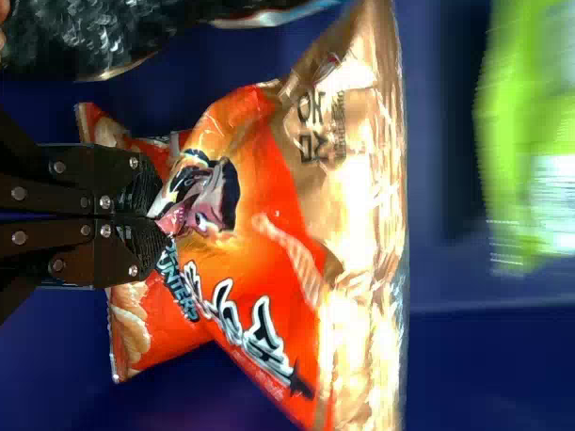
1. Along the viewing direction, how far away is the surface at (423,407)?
17.8 cm.
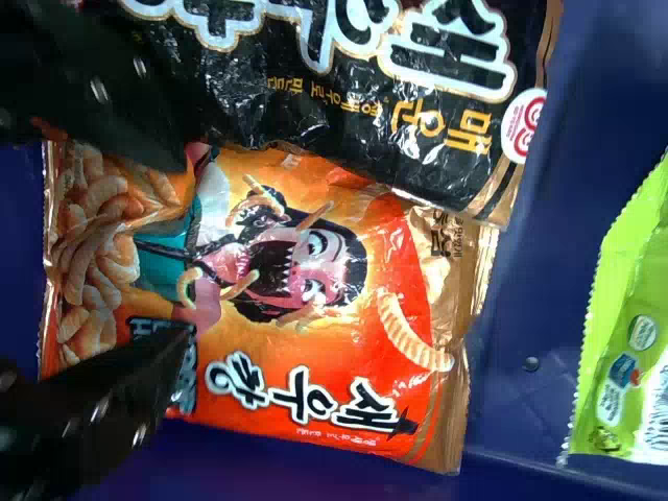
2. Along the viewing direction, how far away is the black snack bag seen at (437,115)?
14.3 cm.
